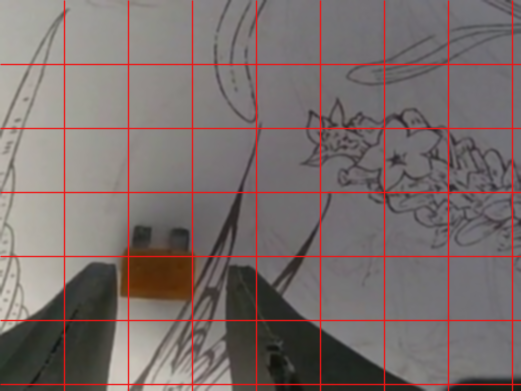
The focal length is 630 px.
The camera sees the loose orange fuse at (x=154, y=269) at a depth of 149mm.
